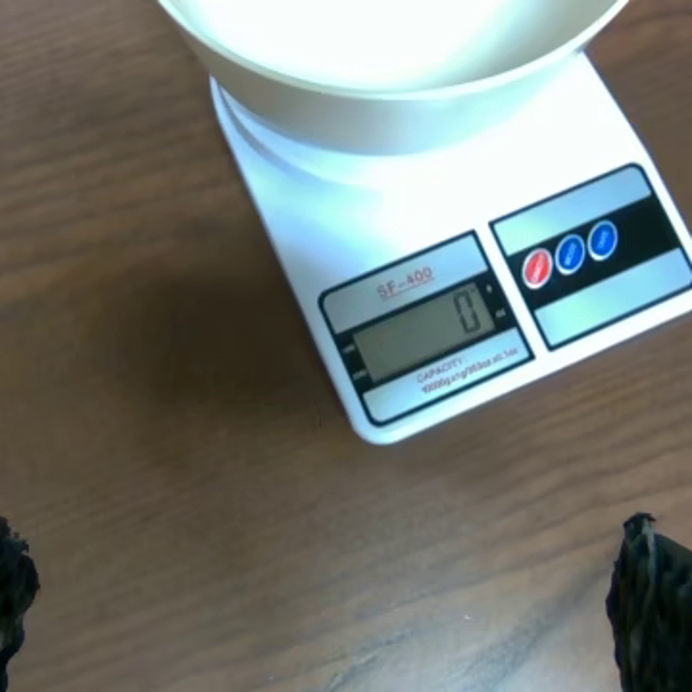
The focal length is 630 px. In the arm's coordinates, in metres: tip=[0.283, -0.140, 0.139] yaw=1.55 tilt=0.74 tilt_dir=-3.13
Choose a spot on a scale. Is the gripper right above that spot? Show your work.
Scale: at (485, 256)
Going straight down, the gripper lands at: (331, 544)
Gap right in the picture ≈ 0.059 m
Gap up in the picture ≈ 0.106 m
Picture right, in the arm's axes = (cos(yaw), sin(yaw)) = (cos(1.55), sin(1.55)) = (0.021, 1.000)
Picture up, in the arm's axes = (-sin(yaw), cos(yaw)) = (-1.000, 0.021)
Move = gap right × picture right + gap up × picture up = 0.059 × (0.021, 1.000) + 0.106 × (-1.000, 0.021) = (-0.105, 0.061) m
Target = tip + move = (0.283, -0.140) + (-0.105, 0.061) = (0.178, -0.079) m
Length of the move = √((-0.105)² + 0.061²) = 0.121 m
Lined up (within 0.02 m)? 0.121 ≥ 0.02, so no
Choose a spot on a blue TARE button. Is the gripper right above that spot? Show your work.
Blue TARE button: at (604, 237)
Going straight down, the gripper lands at: (331, 544)
Gap right in the picture ≈ 0.106 m
Gap up in the picture ≈ 0.115 m
Picture right, in the arm's axes = (cos(yaw), sin(yaw)) = (cos(1.55), sin(1.55)) = (0.021, 1.000)
Picture up, in the arm's axes = (-sin(yaw), cos(yaw)) = (-1.000, 0.021)
Move = gap right × picture right + gap up × picture up = 0.106 × (0.021, 1.000) + 0.115 × (-1.000, 0.021) = (-0.113, 0.108) m
Target = tip + move = (0.283, -0.140) + (-0.113, 0.108) = (0.170, -0.032) m
Length of the move = √((-0.113)² + 0.108²) = 0.156 m
Lined up (within 0.02 m)? 0.156 ≥ 0.02, so no
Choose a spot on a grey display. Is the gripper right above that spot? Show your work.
Grey display: at (446, 320)
Going straight down, the gripper lands at: (331, 544)
Gap right in the picture ≈ 0.043 m
Gap up in the picture ≈ 0.082 m
Picture right, in the arm's axes = (cos(yaw), sin(yaw)) = (cos(1.55), sin(1.55)) = (0.021, 1.000)
Picture up, in the arm's axes = (-sin(yaw), cos(yaw)) = (-1.000, 0.021)
Move = gap right × picture right + gap up × picture up = 0.043 × (0.021, 1.000) + 0.082 × (-1.000, 0.021) = (-0.081, 0.045) m
Target = tip + move = (0.283, -0.140) + (-0.081, 0.045) = (0.202, -0.095) m
Length of the move = √((-0.081)² + 0.045²) = 0.093 m
Lined up (within 0.02 m)? 0.093 ≥ 0.02, so no
